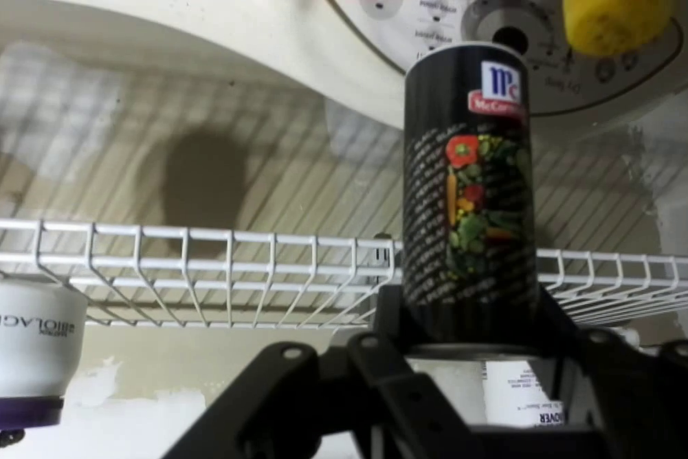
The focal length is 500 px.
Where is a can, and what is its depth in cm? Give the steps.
Position in the image: (471, 200)
Opposite edges: (452, 45), (480, 343)
Size in the image = √((480 − 452)² + (343 − 45)²) = 299 px
Physical size ≈ 8.8 cm
Depth = focal length × physical size ÷ size in the image = 500 × 8.8 ÷ 299 = 14.7 cm
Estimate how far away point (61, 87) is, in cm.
62.9
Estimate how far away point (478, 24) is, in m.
0.403
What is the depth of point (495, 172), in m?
0.140
